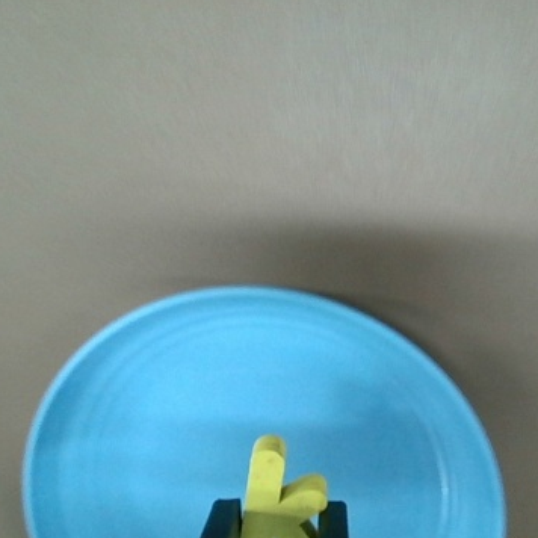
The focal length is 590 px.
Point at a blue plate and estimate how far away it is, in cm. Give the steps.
Location: (150, 420)
Edges: (27, 444), (487, 440)
Size in pixels = √((487 - 27)² + (444 - 440)²) = 460 px
Physical size ≈ 18.5 cm
Depth = focal length · physical size / size in pixels = 590 · 18.5 / 460 = 23.7 cm
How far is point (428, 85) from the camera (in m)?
0.22
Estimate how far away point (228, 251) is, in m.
0.24
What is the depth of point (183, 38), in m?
0.22
